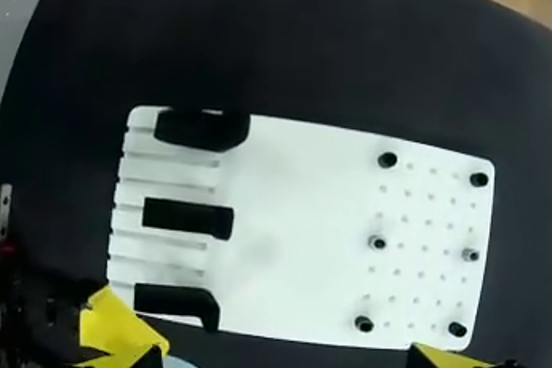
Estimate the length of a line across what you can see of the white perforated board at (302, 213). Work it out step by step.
Physical size: about 15.7 cm
Edge pixels: (284, 338), (316, 126)
Size in pixels = sqrt((316 - 284)^2 + (338 - 126)^2) = 214 px
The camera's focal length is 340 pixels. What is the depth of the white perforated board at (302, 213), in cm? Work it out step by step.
Distance = focal length * physical size / size in pixels = 340 * 15.7 / 214 = 24.9 cm
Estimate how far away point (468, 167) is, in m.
0.24
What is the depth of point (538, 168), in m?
0.25
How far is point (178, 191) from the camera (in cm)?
23.4
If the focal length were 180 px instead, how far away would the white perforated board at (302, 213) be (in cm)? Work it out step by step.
Distance = focal length * physical size / size in pixels = 180 * 15.7 / 214 = 13.2 cm
